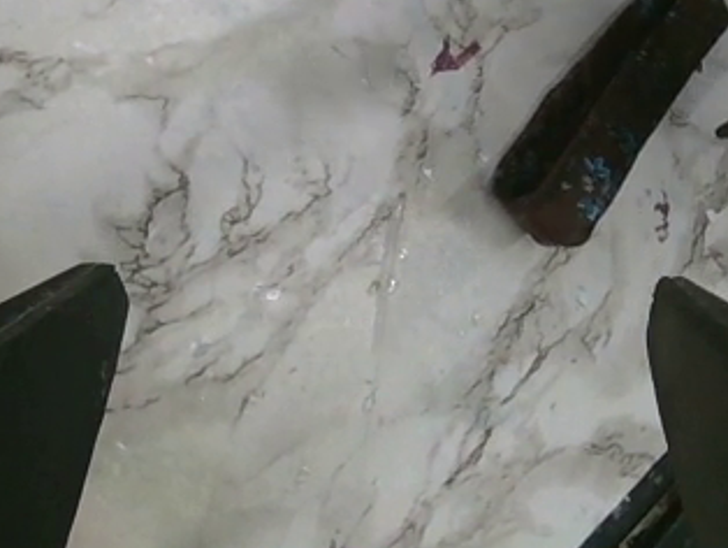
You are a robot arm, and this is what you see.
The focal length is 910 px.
Input: What's the length of the vector from point (587, 518) to point (696, 5)?
(A) 244 mm
(B) 574 mm
(C) 374 mm
(D) 881 mm
Output: (A)
Input: Given point (1, 493) and point (348, 460), return the one farther from the camera.
(A) point (348, 460)
(B) point (1, 493)
Output: (A)
Input: Do you think point (103, 40) or point (587, 518) is closer to the camera?
(A) point (103, 40)
(B) point (587, 518)
Output: (A)
